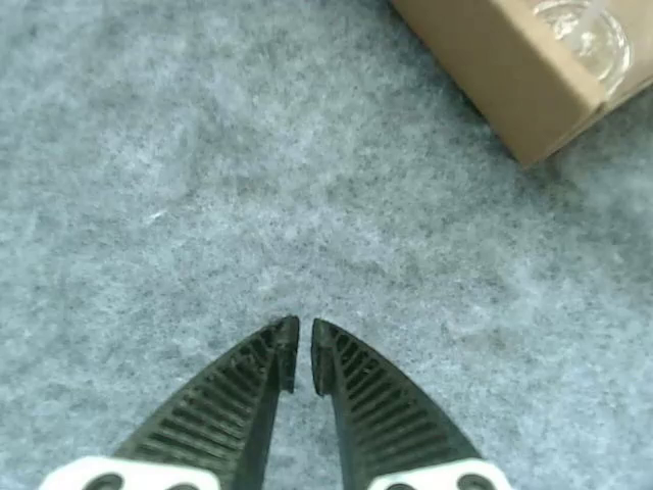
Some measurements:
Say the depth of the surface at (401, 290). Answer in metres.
Approximately 0.14 metres
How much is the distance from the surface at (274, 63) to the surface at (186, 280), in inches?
Approximately 3 inches
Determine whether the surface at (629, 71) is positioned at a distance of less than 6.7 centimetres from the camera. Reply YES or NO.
NO
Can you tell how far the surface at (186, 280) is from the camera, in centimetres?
Approximately 14 centimetres
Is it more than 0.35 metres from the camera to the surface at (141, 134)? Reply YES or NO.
NO
